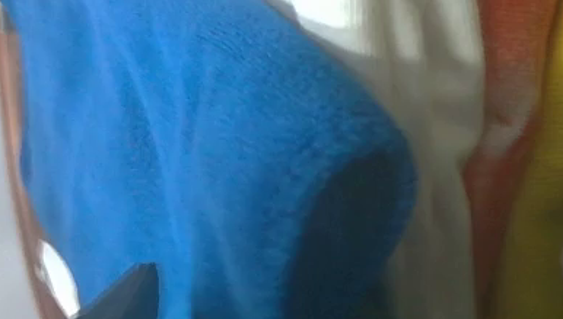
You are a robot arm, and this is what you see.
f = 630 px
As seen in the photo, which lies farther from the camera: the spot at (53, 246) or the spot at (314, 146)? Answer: The spot at (53, 246).
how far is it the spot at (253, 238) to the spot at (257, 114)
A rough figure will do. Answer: 2 cm.
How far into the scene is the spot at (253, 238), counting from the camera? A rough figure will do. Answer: 10 cm.
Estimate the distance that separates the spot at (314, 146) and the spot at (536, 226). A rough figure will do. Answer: 6 cm.
